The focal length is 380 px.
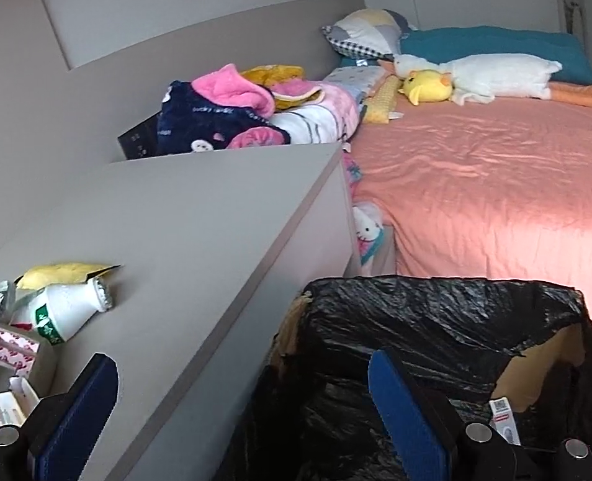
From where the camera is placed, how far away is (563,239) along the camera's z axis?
0.707 metres

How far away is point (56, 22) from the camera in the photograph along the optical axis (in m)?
0.545

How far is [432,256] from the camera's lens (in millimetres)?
862

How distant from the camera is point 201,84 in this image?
2.417 ft

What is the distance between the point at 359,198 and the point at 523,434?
0.645 metres

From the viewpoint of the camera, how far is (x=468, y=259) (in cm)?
82.6

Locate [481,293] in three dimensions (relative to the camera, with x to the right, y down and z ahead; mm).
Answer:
(195, 53, 362)

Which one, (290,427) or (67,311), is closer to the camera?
(67,311)

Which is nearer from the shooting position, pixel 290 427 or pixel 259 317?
pixel 259 317

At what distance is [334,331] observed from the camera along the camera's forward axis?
0.428 metres

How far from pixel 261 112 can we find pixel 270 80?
0.699 ft

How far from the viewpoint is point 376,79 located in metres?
1.501

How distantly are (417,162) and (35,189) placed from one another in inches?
36.36

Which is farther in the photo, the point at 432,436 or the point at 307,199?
the point at 307,199

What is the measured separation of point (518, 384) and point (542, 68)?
1411 millimetres

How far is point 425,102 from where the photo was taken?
1402 mm

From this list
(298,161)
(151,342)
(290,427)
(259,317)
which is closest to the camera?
(151,342)

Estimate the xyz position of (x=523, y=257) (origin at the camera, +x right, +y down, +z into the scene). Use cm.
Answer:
(52.7, 3.3, 76.5)

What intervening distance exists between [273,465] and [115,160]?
2.190 ft

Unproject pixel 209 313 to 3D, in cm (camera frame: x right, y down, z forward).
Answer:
(-6.7, 5.7, 28.9)

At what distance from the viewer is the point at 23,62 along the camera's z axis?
1.645 ft

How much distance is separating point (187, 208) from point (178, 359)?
23.1cm

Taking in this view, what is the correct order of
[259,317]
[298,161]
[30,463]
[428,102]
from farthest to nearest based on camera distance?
[428,102] > [298,161] > [259,317] > [30,463]
